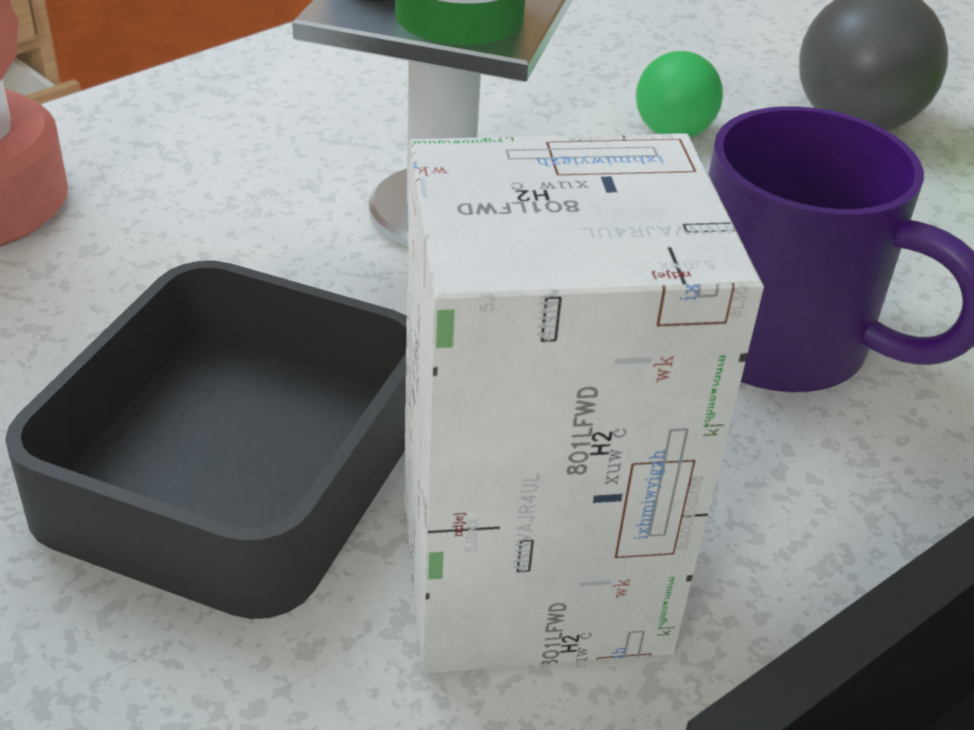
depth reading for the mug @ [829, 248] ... 41 cm.
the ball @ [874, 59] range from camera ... 55 cm.
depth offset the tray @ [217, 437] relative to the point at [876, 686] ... 13 cm.
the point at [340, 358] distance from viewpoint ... 43 cm.
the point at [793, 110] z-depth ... 45 cm.
